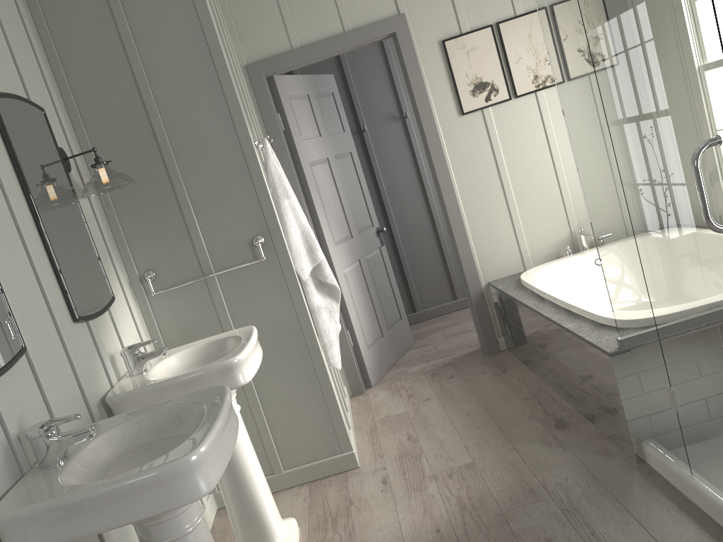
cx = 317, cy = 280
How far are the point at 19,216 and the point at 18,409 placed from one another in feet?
2.22

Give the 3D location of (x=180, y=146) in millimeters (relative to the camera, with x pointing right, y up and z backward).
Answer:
(-632, 618, -2871)

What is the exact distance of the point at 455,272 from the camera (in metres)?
5.32

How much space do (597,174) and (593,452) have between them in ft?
3.89

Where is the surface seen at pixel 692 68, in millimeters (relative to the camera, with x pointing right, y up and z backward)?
(866, 492, -1442)

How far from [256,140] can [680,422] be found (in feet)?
6.92

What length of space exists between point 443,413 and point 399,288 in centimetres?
204

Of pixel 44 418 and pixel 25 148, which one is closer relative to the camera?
pixel 44 418

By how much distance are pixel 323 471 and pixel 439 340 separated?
6.22 ft

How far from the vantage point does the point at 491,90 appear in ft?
12.5

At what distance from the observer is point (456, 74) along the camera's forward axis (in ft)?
12.4

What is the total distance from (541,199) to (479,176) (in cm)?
42

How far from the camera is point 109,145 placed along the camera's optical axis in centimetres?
287

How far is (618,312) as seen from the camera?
2.27 metres

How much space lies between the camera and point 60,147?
2625 mm

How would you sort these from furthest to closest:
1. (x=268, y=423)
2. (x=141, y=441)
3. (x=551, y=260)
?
1. (x=551, y=260)
2. (x=268, y=423)
3. (x=141, y=441)

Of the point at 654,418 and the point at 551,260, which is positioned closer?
the point at 654,418

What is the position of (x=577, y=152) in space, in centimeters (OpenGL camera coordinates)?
(91, 45, -220)

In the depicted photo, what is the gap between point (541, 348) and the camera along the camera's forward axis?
3.24m

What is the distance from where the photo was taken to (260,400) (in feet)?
10.0

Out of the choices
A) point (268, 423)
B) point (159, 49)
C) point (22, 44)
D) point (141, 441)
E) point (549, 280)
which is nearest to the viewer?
point (141, 441)

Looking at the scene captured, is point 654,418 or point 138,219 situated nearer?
point 654,418

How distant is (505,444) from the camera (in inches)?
113
